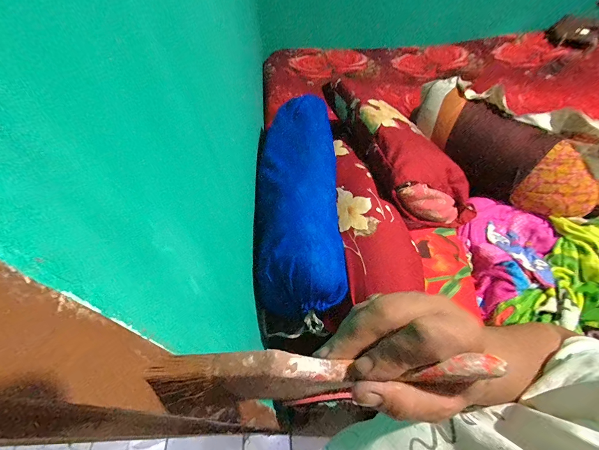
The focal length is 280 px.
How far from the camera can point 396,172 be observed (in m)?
0.65

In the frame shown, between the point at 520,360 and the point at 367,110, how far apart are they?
2.401ft

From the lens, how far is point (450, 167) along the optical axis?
2.514 ft

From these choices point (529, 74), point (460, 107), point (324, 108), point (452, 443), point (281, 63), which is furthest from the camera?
point (529, 74)

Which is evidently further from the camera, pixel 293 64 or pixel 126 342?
pixel 293 64

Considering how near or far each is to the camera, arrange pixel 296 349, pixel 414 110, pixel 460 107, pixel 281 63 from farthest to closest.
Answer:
pixel 281 63 > pixel 414 110 > pixel 460 107 > pixel 296 349

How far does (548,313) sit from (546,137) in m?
0.57

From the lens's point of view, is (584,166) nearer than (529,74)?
Yes

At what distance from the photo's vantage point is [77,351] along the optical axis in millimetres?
116

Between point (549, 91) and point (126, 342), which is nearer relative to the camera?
point (126, 342)

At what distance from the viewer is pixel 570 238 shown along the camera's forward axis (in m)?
0.77

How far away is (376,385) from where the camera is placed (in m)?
0.16

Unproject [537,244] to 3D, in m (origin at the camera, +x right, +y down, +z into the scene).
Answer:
(0.685, 0.056, 0.795)

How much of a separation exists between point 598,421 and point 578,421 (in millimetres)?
13

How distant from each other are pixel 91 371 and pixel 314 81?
1644 mm

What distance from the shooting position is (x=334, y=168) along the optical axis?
2.470 feet

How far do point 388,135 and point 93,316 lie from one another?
747mm

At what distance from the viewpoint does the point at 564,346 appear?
27.8cm

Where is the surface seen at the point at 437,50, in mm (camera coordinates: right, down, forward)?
(802, -1009, 1602)

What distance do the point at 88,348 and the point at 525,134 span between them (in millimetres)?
1231

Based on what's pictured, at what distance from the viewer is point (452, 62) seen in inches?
66.96

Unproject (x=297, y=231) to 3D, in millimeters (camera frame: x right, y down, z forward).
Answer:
(-4, 13, 541)

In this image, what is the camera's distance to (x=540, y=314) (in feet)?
2.28
